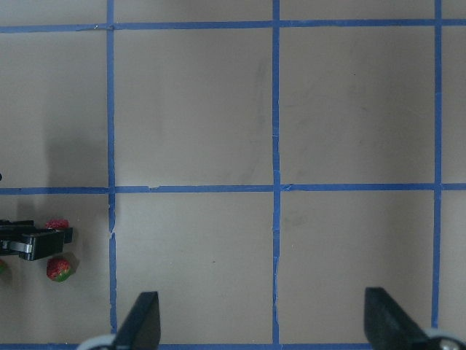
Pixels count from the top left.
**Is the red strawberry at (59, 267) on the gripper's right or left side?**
left

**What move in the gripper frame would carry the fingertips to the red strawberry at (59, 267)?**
left 10.4 inches, down 4.2 inches, forward 12.1 inches

